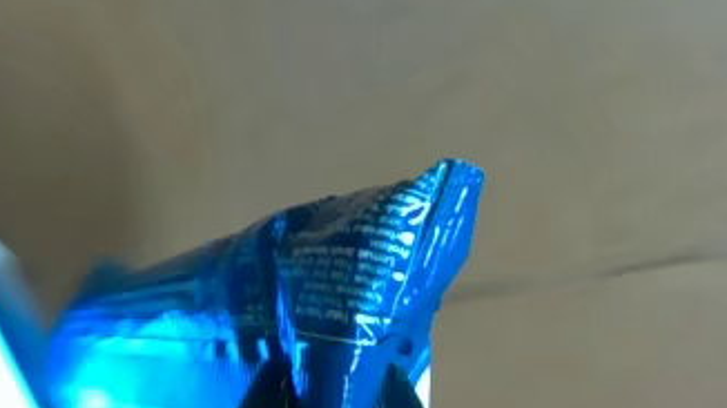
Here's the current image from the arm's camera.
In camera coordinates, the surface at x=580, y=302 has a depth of 0.24m.
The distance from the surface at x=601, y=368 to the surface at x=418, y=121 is 0.10m.
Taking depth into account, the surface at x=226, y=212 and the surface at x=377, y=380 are 0.17m apart.
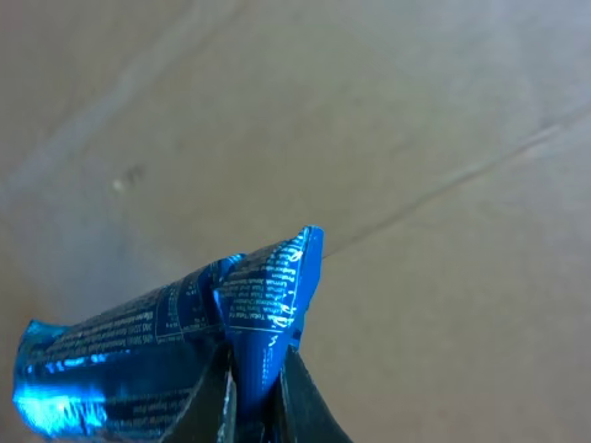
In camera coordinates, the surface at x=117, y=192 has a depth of 0.22m.
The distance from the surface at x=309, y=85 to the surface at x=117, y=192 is 0.12m.
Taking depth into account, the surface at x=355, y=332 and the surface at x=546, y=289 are 0.10m apart.
